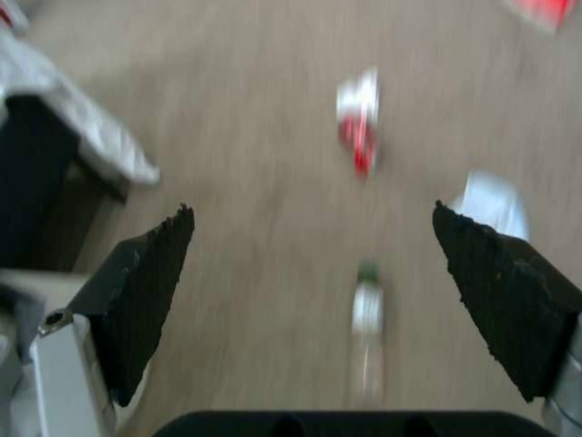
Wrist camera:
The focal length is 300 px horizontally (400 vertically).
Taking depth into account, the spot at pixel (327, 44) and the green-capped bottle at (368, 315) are 64.0 cm apart.
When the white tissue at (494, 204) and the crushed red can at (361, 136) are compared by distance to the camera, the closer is the white tissue.
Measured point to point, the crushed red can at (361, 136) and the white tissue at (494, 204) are 26.8 cm apart.
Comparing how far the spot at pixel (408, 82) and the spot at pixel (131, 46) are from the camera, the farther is the spot at pixel (131, 46).
